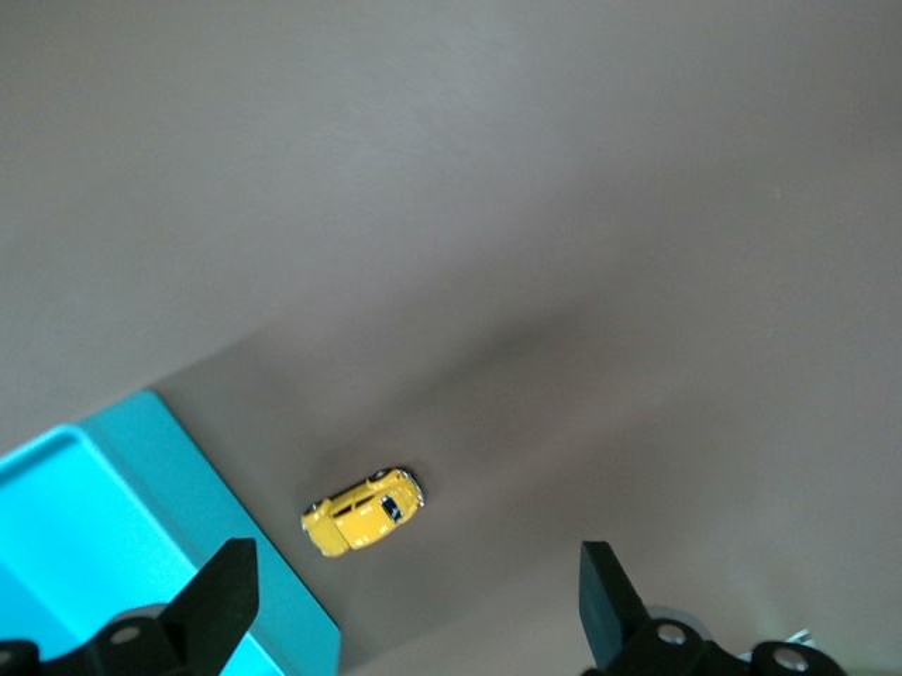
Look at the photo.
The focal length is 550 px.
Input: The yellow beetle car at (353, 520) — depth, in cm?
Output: 46.3
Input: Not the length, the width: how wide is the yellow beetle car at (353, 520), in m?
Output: 0.052
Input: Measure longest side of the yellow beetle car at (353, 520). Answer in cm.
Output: 10.8
